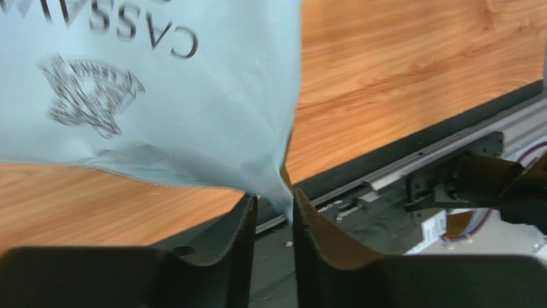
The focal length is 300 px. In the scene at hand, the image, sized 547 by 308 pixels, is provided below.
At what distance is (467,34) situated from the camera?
0.36 meters

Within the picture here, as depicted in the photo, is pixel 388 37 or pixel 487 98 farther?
pixel 487 98

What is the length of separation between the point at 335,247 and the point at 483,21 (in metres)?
0.43

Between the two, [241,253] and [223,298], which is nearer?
[223,298]

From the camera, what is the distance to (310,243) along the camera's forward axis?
8.4cm

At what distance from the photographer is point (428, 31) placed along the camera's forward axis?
0.33 meters

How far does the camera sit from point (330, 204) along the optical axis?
12.20 inches

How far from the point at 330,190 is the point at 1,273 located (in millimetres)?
292

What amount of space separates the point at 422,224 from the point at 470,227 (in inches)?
4.55

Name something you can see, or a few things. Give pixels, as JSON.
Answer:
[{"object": "bag", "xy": [144, 86]}]

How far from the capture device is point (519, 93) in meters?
0.45

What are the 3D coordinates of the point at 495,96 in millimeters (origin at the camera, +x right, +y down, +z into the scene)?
(316, -82, 416)

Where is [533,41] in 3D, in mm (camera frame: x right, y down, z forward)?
(386, -167, 434)

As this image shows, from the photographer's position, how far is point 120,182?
0.21 metres

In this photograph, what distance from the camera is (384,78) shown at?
313 mm

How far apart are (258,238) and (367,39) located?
221mm

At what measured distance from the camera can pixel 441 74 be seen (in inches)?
13.93

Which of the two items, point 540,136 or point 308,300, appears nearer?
point 308,300
